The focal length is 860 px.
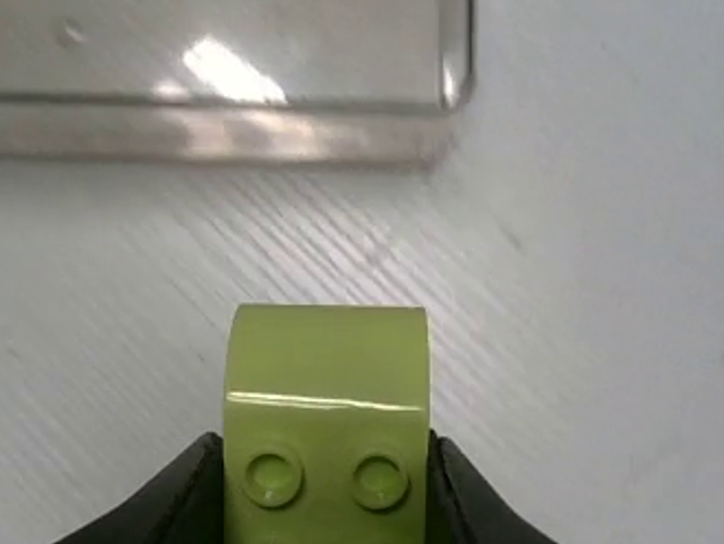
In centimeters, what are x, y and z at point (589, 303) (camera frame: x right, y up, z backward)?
(6.8, -1.0, -25.8)

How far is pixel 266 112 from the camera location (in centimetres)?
25.6

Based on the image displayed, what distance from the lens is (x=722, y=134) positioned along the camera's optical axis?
0.872 feet

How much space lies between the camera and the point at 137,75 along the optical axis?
265 mm

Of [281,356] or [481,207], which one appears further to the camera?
[481,207]

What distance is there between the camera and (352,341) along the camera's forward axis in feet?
0.442

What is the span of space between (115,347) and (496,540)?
7.20 inches

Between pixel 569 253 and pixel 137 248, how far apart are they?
0.129m

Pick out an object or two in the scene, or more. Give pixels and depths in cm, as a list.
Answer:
- yellow-green lego [323, 459]: 12.7 cm

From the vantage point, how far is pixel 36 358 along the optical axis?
0.253 metres

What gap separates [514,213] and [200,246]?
0.094 meters

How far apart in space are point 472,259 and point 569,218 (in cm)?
3.2

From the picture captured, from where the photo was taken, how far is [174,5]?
0.268 metres

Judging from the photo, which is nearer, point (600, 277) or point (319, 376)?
point (319, 376)

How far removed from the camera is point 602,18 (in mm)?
270

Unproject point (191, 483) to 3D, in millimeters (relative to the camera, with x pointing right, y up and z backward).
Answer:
(-23, -29, -114)

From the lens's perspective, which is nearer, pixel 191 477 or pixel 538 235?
pixel 191 477

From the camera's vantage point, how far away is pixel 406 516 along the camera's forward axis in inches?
5.04
